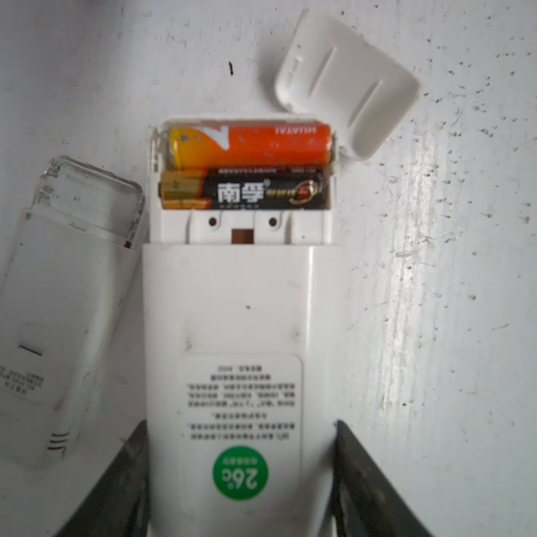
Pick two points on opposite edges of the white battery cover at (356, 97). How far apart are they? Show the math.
Actual size ≈ 6.2 cm
Opposite edges: (290, 45), (395, 127)
Size in the image = sqrt((395 - 290)^2 + (127 - 45)^2) = 133 px
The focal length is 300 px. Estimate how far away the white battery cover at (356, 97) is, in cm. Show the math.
Distance from the camera = focal length * actual size / size in the image = 300 * 6.2 / 133 = 14.0 cm
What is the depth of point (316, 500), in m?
0.082
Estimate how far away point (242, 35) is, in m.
0.148
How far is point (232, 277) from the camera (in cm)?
7.7
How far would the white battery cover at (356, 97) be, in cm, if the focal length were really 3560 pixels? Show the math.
Distance from the camera = focal length * actual size / size in the image = 3560 * 6.2 / 133 = 166.0 cm
